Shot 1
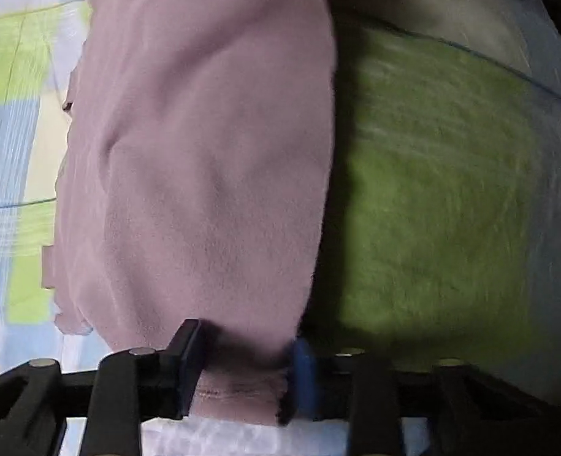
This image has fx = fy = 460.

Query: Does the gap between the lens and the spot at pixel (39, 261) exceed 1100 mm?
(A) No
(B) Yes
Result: A
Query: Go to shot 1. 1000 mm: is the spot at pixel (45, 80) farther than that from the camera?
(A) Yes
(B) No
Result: B
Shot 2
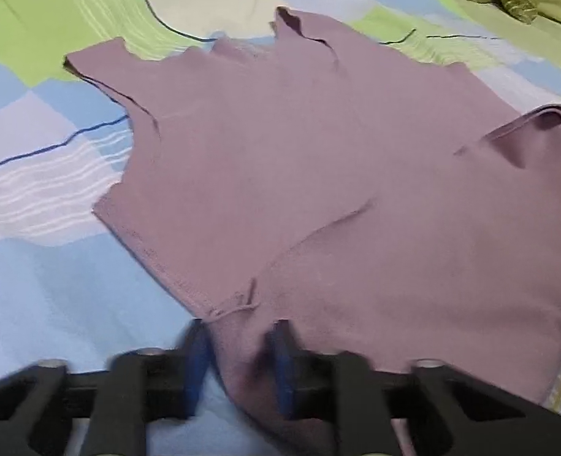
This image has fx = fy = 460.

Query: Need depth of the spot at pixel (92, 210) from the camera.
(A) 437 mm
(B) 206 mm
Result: B
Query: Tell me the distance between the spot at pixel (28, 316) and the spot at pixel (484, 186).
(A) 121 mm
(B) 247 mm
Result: B
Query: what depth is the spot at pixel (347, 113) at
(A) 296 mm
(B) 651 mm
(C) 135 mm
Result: A
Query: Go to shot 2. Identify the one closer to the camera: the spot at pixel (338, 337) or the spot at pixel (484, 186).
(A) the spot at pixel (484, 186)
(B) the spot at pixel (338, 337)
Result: B
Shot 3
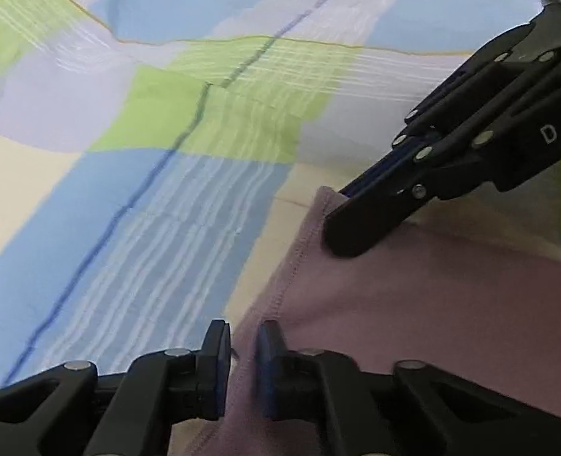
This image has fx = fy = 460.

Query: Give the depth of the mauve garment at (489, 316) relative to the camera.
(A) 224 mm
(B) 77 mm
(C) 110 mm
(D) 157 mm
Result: D
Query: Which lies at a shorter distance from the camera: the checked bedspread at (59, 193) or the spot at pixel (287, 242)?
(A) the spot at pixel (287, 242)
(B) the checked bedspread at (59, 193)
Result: A
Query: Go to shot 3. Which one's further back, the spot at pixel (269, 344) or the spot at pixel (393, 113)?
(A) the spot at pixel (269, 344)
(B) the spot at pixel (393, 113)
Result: B
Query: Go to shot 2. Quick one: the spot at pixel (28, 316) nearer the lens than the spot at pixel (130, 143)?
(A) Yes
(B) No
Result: A
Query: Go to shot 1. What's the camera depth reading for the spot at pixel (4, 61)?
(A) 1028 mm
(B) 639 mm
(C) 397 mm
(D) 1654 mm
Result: B
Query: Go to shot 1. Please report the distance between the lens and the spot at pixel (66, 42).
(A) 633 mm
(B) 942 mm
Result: A
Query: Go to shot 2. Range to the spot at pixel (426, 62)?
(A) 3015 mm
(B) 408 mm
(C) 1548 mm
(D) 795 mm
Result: B
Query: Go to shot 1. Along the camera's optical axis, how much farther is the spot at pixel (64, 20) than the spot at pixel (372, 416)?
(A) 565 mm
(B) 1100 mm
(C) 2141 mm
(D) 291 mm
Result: A
